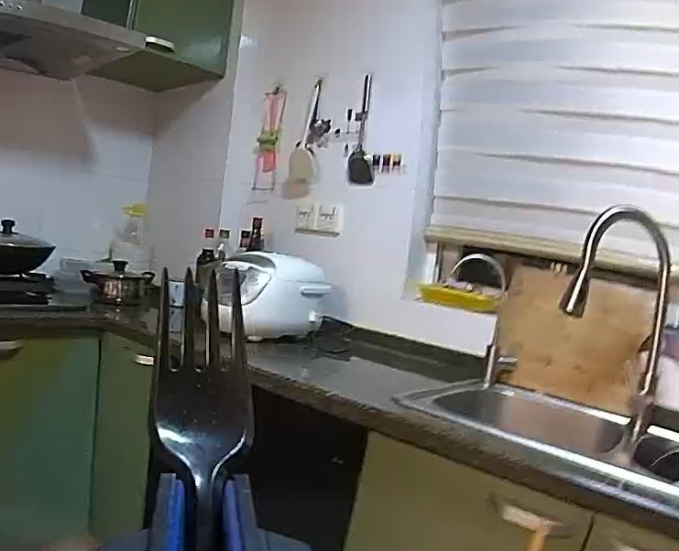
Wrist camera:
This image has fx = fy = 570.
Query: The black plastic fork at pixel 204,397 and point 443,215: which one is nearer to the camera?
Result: the black plastic fork at pixel 204,397
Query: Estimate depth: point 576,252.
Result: 1.31 meters
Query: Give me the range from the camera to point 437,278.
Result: 1.58 meters
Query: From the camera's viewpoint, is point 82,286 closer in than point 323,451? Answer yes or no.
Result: no
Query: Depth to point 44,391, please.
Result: 1.32 meters
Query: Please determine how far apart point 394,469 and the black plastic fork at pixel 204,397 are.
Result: 0.80 meters
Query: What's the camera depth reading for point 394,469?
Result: 0.87 meters
